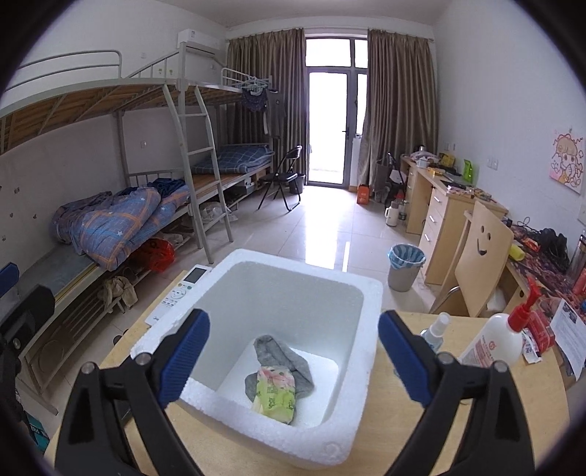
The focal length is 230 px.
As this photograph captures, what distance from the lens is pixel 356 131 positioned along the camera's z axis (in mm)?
3007

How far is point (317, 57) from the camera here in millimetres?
2528

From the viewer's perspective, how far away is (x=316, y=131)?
3180 millimetres

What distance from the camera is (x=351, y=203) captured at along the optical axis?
2970mm

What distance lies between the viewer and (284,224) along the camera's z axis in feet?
7.82

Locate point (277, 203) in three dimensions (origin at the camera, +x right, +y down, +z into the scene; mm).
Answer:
(-212, -611, 2926)

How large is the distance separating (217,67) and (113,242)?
11.141 ft

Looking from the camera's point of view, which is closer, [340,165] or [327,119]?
[327,119]

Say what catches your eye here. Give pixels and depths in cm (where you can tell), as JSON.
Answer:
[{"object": "grey sock", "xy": [289, 357], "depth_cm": 26.8}, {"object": "white foam box", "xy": [362, 293], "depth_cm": 20.3}, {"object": "pump bottle", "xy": [494, 340]}, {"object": "small spray bottle", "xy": [433, 331], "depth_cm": 21.6}, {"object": "wooden table", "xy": [447, 437]}]

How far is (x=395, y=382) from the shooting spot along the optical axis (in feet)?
0.85

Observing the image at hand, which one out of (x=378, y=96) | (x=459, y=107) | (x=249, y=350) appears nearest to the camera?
(x=249, y=350)

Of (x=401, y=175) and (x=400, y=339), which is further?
(x=401, y=175)

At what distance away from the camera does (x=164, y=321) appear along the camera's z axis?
0.16 metres

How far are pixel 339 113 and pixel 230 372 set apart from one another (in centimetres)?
359.0

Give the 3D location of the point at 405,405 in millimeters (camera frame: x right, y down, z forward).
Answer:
(154, 215, 225)

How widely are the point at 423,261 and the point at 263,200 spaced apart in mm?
2072

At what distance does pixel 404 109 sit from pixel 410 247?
2.35 metres

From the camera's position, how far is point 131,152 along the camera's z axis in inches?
70.71
